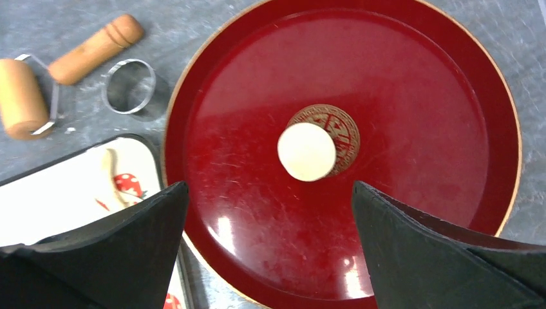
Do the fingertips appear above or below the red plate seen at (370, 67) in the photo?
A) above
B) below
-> B)
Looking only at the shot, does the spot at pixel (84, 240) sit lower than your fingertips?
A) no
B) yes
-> B)
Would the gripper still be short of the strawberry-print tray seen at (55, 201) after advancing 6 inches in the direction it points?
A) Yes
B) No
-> B)
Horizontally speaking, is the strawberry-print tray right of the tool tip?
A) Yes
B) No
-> B)
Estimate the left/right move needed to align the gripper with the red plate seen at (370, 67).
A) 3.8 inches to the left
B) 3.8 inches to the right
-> B)
